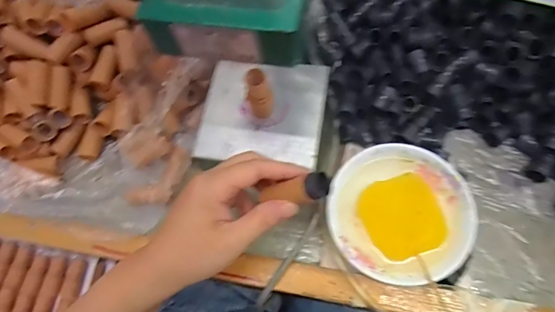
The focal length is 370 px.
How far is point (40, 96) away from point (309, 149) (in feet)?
0.99

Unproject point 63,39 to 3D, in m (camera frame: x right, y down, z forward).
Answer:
(-0.231, -0.126, 0.393)

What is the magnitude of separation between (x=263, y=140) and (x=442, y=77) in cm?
20.0

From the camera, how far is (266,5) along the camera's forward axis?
196 mm

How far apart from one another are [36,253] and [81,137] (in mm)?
266

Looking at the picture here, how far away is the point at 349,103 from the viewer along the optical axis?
388mm

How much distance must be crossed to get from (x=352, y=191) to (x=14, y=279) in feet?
1.73

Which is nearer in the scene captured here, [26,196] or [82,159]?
[26,196]

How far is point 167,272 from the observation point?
265 millimetres

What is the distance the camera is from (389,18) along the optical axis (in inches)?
14.78

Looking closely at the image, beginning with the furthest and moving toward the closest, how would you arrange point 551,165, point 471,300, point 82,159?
point 82,159 → point 551,165 → point 471,300

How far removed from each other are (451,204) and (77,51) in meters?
0.42

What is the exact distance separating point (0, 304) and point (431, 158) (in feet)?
2.03

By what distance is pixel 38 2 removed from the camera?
0.41 metres

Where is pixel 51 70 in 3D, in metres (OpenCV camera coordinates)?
(-0.246, -0.094, 0.399)

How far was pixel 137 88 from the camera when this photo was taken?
1.318ft

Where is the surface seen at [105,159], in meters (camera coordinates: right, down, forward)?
(-0.196, 0.004, 0.416)

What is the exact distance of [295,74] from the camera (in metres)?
0.39

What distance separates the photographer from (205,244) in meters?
0.27

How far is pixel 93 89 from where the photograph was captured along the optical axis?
1.413ft

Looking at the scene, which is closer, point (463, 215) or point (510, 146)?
point (463, 215)

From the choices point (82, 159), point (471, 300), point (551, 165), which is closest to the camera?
point (471, 300)

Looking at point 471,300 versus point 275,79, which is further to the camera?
point 275,79
